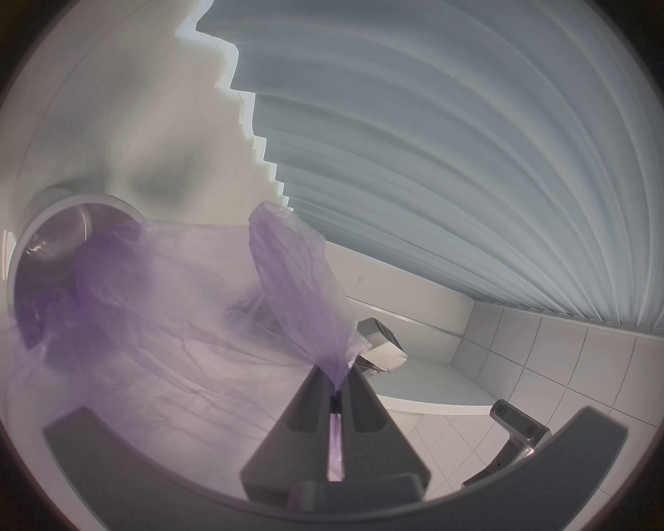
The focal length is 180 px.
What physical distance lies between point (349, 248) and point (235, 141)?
1896 mm

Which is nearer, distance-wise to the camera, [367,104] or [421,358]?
[367,104]

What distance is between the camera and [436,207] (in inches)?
27.10

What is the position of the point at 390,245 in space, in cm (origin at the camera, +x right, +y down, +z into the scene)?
(46.4, -15.6, 140.5)

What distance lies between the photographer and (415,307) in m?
2.358

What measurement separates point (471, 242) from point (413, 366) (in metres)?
1.869

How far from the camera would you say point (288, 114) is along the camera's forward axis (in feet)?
1.633

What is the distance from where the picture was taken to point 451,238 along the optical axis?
34.02 inches

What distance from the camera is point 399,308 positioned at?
93.50 inches

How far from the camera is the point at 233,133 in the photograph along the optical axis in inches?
19.99

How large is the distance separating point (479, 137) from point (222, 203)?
0.882 m

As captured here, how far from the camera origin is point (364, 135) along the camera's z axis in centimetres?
51.0

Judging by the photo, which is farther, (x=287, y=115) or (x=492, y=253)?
(x=492, y=253)

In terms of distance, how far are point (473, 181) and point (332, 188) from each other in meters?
0.642

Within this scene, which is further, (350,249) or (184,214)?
(350,249)

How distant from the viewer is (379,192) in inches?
29.81

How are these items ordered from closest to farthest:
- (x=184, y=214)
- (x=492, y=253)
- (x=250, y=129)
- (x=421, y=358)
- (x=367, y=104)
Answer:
(x=367, y=104), (x=184, y=214), (x=250, y=129), (x=492, y=253), (x=421, y=358)

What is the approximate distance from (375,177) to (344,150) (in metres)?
0.202

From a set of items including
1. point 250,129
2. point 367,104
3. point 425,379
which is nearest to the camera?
point 367,104

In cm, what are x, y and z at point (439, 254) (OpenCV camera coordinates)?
(74.1, -7.5, 114.8)

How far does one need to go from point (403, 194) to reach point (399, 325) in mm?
2121

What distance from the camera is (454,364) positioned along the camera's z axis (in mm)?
2229

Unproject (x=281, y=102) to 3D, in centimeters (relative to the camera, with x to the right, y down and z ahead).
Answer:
(-16.7, -54.2, 46.5)
